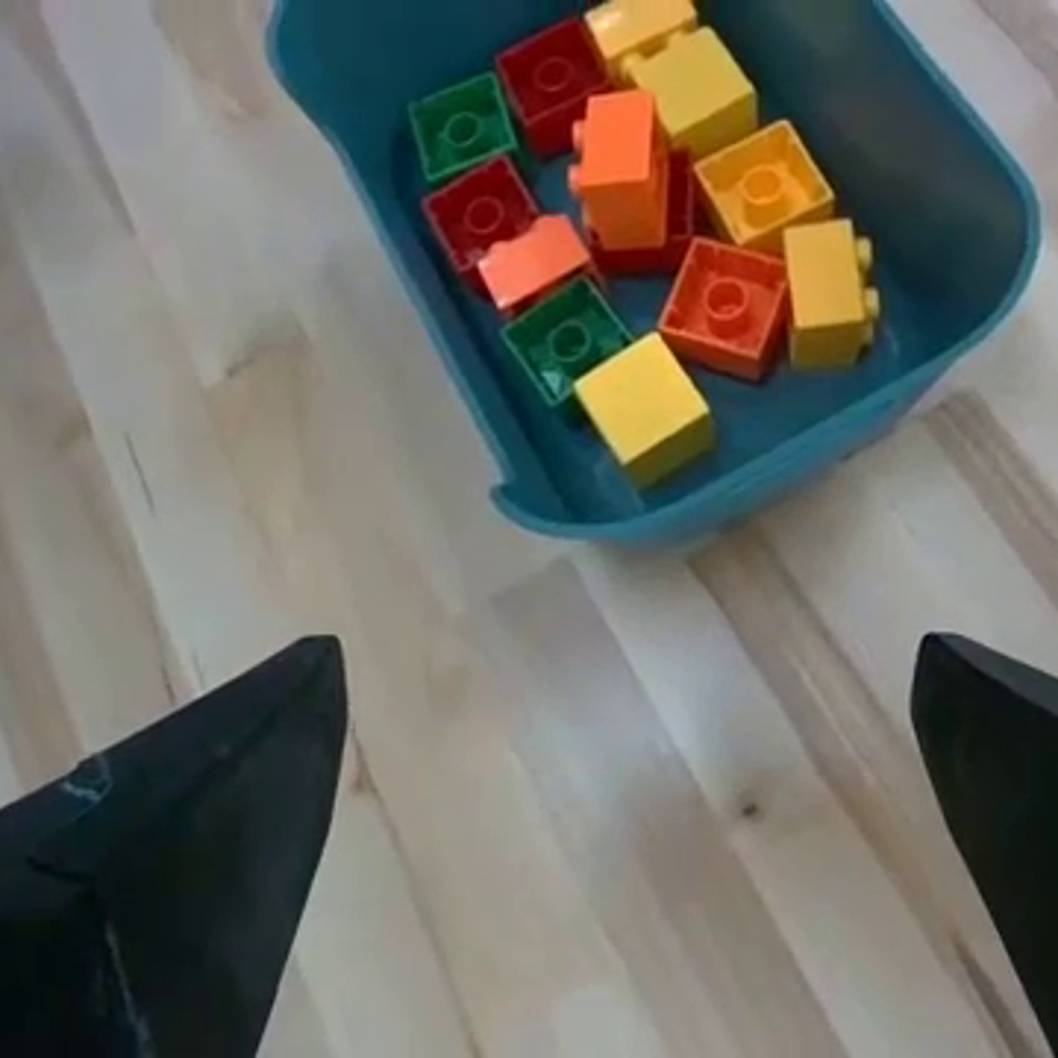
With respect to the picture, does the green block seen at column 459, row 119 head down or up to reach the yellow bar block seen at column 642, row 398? down
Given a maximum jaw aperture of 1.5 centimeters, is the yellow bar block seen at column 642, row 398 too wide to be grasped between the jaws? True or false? true
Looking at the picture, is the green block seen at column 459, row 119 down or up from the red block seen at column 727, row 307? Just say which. up
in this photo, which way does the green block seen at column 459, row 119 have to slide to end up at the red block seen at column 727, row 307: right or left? right
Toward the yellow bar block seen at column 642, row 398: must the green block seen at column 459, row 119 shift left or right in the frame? right
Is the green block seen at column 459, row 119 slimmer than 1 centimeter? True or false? false
